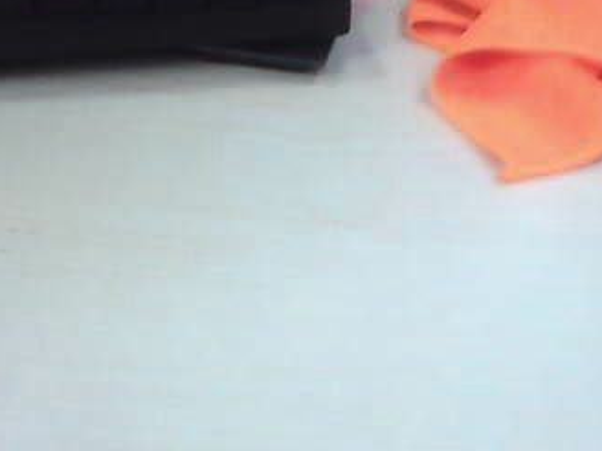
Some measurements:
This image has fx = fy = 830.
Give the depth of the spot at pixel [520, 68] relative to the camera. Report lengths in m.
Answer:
0.391
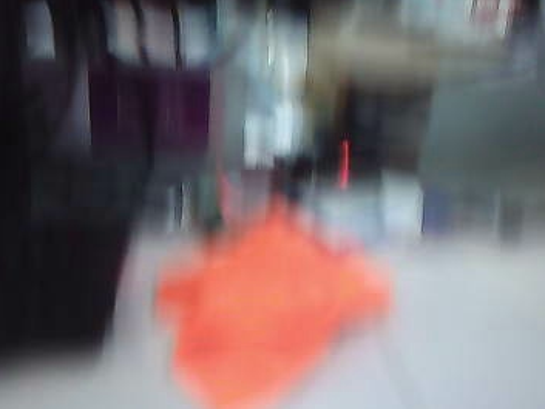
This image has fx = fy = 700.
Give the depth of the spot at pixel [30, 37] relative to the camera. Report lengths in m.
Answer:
0.605
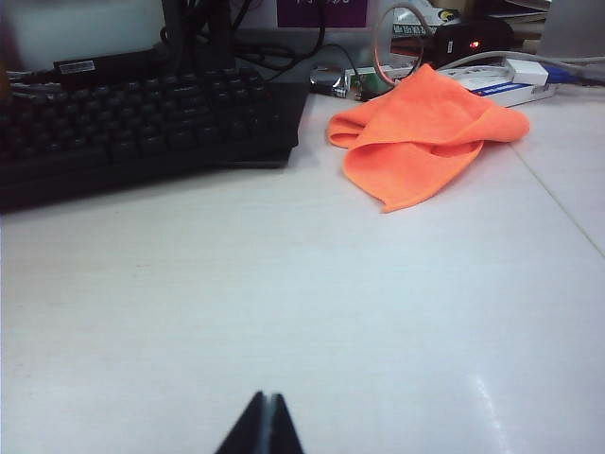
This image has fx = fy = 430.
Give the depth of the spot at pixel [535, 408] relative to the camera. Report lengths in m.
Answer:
0.221
